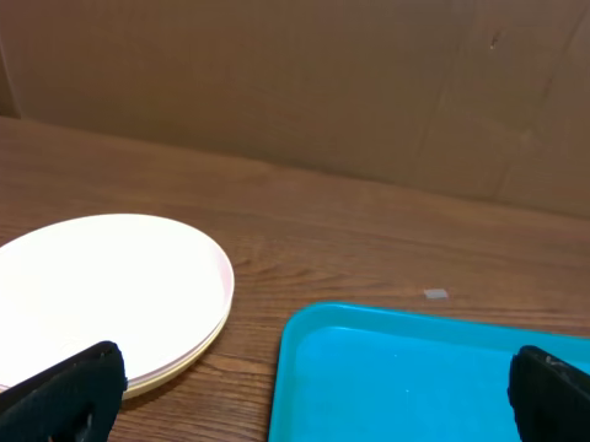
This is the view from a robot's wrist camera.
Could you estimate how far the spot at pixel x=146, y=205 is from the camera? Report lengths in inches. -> Roughly 17.9 in from the viewpoint.
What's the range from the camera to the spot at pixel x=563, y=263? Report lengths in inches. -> About 19.2 in from the camera.
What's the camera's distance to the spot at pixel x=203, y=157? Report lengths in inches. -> The depth is 23.2 in.
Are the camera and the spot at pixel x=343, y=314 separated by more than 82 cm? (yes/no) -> no
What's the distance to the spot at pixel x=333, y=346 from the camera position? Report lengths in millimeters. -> I'd estimate 317 mm.
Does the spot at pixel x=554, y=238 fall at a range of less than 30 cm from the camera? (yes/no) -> no
